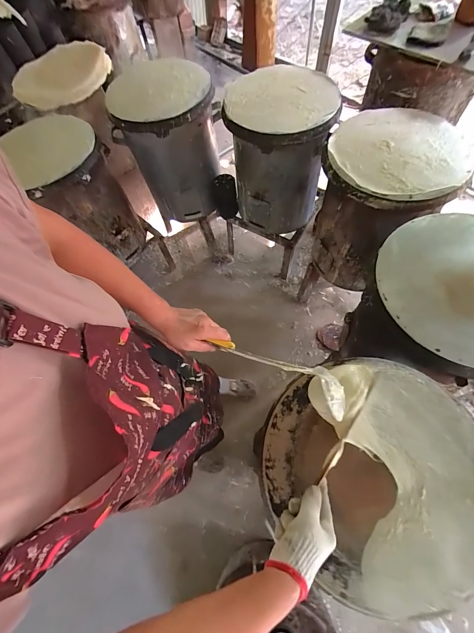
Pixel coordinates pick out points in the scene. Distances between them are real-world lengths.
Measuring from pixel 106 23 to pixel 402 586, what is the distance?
2.930 m

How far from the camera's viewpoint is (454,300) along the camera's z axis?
0.630 metres

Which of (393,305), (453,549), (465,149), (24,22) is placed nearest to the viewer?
(453,549)

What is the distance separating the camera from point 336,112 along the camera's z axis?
0.975 metres

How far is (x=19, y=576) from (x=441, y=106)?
149.8cm

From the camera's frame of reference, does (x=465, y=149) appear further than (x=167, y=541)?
No

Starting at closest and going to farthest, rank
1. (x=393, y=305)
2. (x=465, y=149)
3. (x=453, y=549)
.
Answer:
(x=453, y=549) < (x=393, y=305) < (x=465, y=149)

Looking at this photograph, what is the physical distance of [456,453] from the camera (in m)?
0.496

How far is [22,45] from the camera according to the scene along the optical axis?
1.388m

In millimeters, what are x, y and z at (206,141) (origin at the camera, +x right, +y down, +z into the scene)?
(-122, -702, 1154)

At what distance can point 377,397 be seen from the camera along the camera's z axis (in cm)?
54.6

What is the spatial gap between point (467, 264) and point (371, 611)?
0.689 m

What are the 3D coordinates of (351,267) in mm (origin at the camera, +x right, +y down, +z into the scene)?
(431, -185, 1080)

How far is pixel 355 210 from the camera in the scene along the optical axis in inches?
33.69

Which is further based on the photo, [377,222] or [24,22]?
[24,22]

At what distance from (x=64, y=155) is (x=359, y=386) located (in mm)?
1143

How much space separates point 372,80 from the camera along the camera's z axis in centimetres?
105.9

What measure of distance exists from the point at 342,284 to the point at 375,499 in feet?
2.869

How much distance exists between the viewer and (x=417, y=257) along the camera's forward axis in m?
0.668

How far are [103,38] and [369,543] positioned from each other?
9.396 feet

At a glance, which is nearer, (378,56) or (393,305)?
(393,305)

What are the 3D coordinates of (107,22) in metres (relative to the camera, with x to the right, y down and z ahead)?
(-0.841, -1.907, 1.860)

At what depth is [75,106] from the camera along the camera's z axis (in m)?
1.148
